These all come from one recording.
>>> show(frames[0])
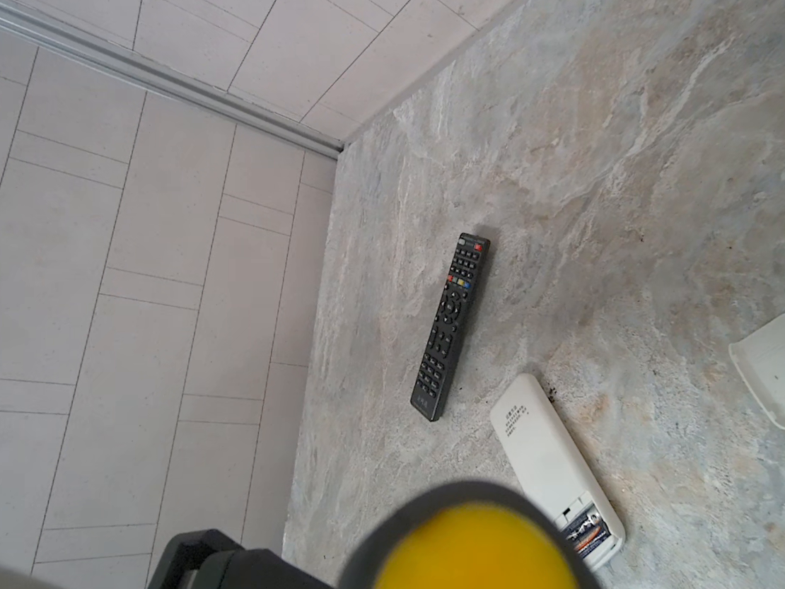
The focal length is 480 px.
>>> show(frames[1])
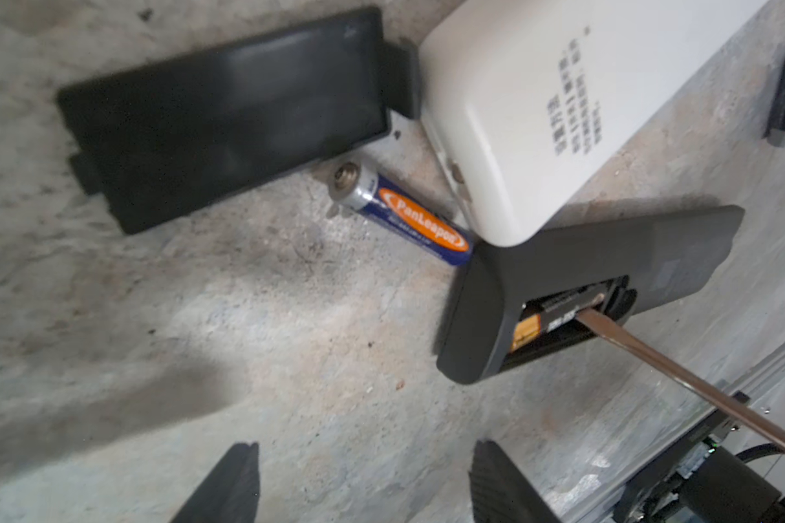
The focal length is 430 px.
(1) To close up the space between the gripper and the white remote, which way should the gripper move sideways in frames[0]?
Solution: Right
